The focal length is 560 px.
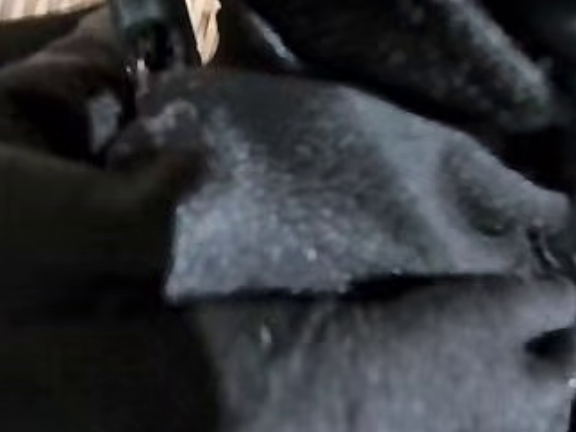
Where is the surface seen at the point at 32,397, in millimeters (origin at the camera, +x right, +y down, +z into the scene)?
(-29, 20, 62)

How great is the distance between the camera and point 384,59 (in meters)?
0.07

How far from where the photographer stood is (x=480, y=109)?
0.07 metres

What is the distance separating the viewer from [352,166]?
6.2 centimetres

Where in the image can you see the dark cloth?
(282, 359)

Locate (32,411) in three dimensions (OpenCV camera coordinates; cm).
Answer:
(-2.8, 2.2, 6.1)

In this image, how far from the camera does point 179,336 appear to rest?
0.06m

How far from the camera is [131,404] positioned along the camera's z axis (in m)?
0.06

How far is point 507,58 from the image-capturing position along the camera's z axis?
0.06m

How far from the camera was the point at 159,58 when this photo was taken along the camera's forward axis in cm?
9.8

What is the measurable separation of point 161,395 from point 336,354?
1.9 cm

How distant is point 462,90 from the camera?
0.213 feet

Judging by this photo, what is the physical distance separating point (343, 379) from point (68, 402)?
3.0 cm

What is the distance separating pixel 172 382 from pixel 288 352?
0.01m
